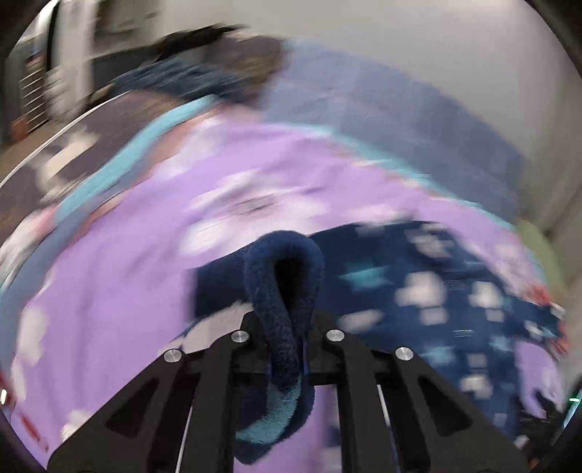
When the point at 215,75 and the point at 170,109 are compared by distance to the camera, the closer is the point at 170,109.
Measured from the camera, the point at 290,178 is 50.1 centimetres away.
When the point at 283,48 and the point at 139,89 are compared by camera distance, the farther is the point at 283,48.
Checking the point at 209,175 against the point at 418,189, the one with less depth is the point at 209,175.
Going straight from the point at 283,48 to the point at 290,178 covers 75.5 centimetres.
